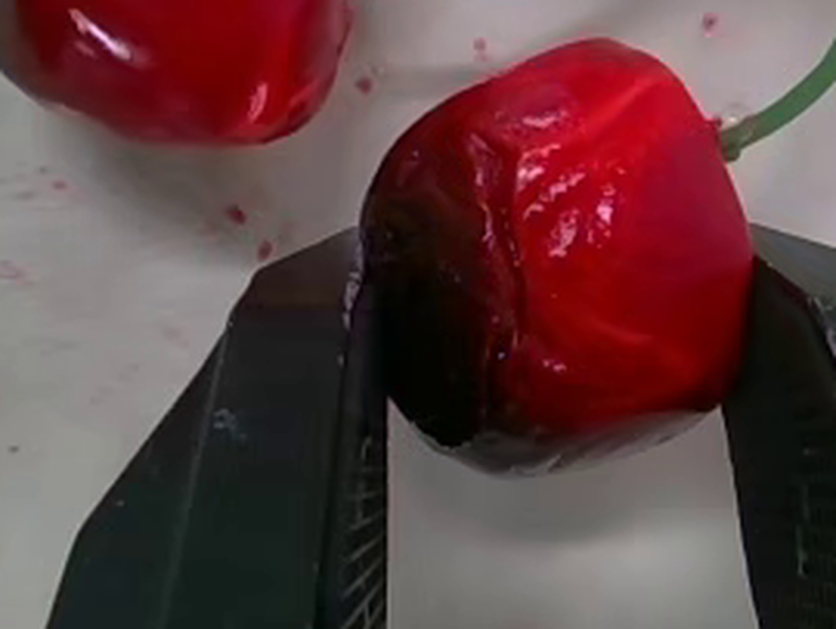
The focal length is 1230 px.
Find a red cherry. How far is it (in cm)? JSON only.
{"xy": [555, 246], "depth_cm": 8.1}
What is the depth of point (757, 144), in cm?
10.9
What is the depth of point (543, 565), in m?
0.105
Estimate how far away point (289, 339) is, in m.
0.081
